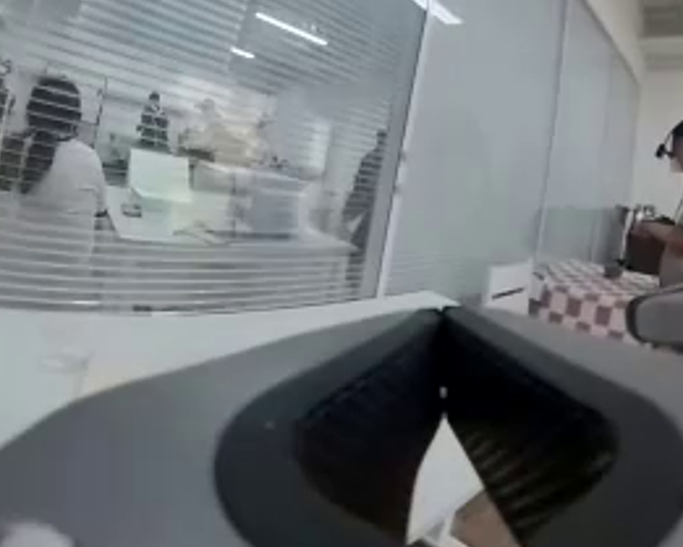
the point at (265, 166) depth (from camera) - 0.87 m
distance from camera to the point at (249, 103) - 0.80 m
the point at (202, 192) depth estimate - 0.81 m
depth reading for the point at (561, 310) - 1.55 m
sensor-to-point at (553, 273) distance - 1.76 m
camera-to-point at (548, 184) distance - 1.78 m
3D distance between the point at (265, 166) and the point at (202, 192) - 0.15 m
